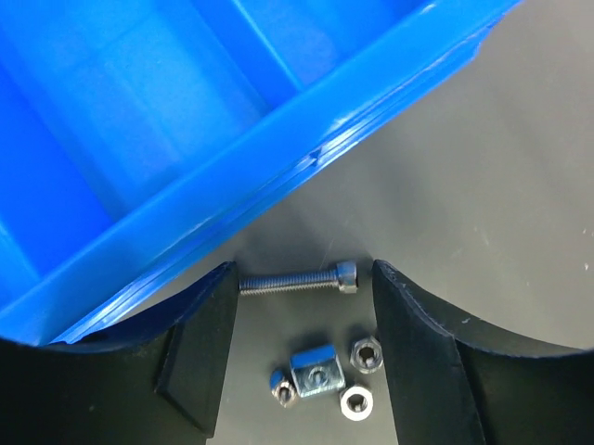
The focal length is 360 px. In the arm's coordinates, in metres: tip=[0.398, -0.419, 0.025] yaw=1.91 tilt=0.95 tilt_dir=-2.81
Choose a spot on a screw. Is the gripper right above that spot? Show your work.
Screw: at (297, 281)
Going straight down, the gripper lands at: (304, 269)
Error right in the image ≈ -0.003 m
Error up in the image ≈ -0.004 m
Image right, in the arm's axes = (cos(yaw), sin(yaw)) = (cos(1.91), sin(1.91)) = (-0.333, 0.943)
Image up, in the arm's axes = (-sin(yaw), cos(yaw)) = (-0.943, -0.333)
Move = error right * image right + error up * image up = -0.003 * (-0.333, 0.943) + (-0.004) * (-0.943, -0.333) = (0.005, -0.001) m
New position = tip + move = (0.398, -0.419) + (0.005, -0.001) = (0.403, -0.420) m
Length of the move = sqrt(0.005^2 + (-0.001)^2) = 0.005 m
Lined up (within 0.02 m)? 0.005 < 0.02, so yes
